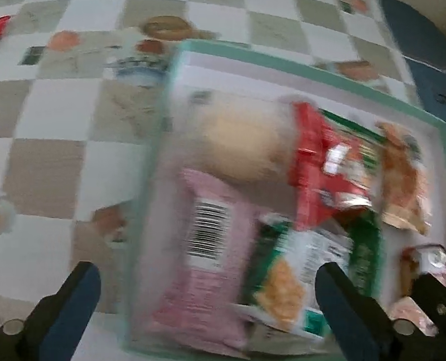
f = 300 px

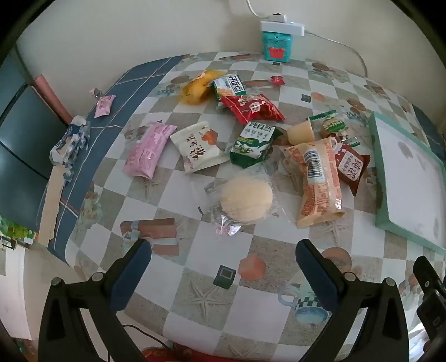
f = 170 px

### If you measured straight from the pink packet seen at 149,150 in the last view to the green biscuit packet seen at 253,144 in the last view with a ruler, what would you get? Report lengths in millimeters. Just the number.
165

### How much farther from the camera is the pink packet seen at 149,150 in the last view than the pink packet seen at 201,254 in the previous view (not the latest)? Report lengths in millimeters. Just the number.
97

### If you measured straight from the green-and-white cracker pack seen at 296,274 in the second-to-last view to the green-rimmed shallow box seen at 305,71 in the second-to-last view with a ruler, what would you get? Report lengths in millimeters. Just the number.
177

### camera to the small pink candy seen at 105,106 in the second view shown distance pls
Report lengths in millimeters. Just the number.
372

